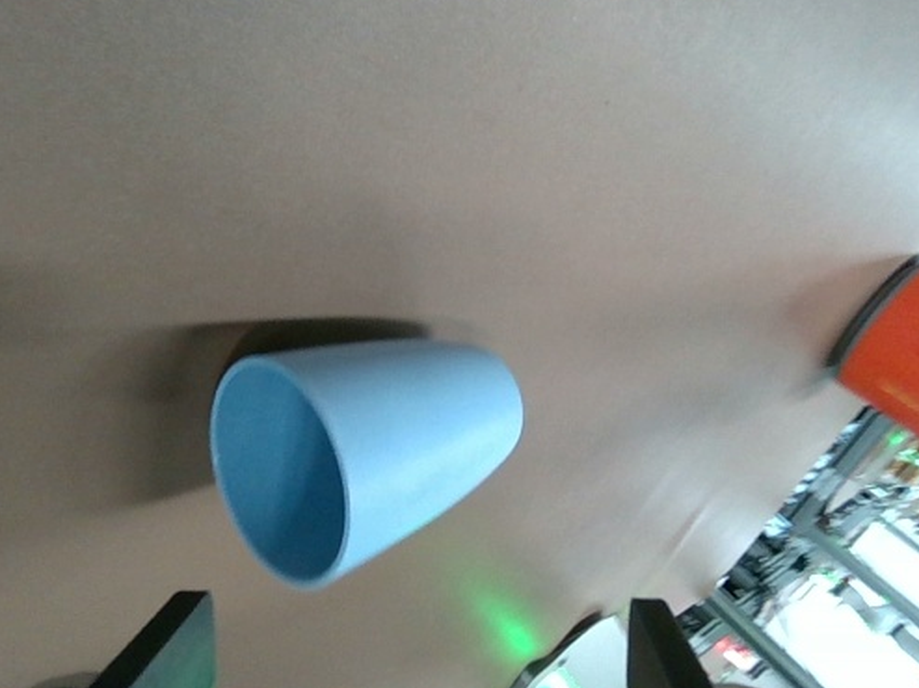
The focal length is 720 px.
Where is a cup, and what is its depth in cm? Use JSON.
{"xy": [363, 454], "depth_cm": 21.1}
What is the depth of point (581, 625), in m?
0.877
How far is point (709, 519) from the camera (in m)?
1.004
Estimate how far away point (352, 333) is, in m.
0.281
